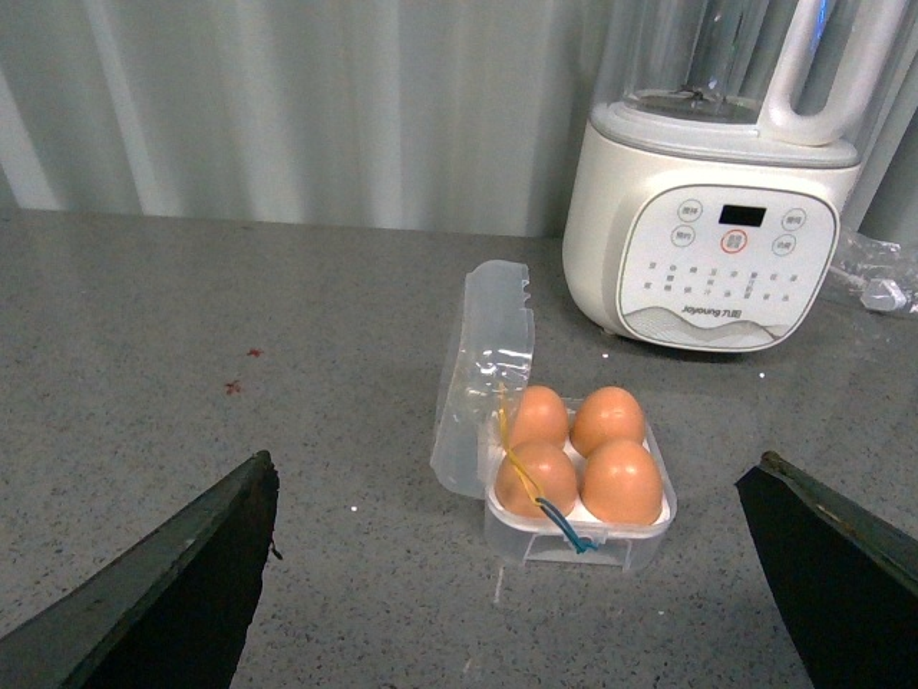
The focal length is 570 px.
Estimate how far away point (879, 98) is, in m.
0.405
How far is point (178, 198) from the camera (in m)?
0.704
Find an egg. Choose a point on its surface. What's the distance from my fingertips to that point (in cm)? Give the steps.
Where the fingertips would meet: pixel (508, 473), depth ≈ 10.2 cm
Egg: pixel (623, 481), depth ≈ 28.4 cm
Ahead = object depth − fingertip depth = 28.4 − 10.2 = 18.2 cm
Right of the fingertips ≈ 7.3 cm
Down from the fingertips ≈ 4.2 cm
Distance = √(ahead² + right² + down²) = √(18.2² + 7.3² + 4.2²) = 20.1 cm
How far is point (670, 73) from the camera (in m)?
0.483
